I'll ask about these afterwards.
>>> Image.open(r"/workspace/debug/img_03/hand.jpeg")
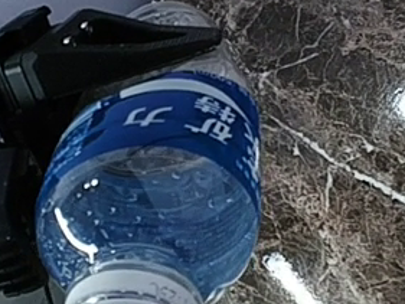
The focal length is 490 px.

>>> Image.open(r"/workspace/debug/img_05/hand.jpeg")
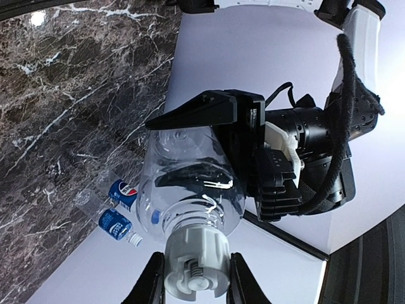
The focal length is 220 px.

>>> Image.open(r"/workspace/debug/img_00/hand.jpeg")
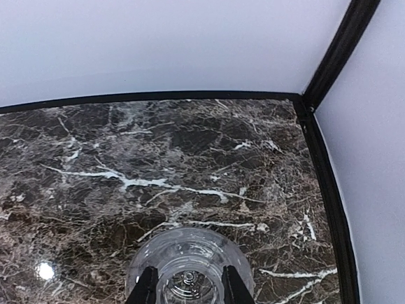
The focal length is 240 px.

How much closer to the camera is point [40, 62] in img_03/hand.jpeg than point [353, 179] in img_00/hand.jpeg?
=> 16.4 centimeters.
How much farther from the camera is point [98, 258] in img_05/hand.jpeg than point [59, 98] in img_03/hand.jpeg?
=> 45.5 centimeters.
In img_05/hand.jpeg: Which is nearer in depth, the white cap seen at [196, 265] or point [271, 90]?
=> The white cap seen at [196, 265].
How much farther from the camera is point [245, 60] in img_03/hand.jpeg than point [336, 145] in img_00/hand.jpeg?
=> 11.4 centimeters.
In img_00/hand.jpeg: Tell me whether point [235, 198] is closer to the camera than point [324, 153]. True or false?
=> True.
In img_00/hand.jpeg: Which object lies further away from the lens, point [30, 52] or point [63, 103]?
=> Point [63, 103].
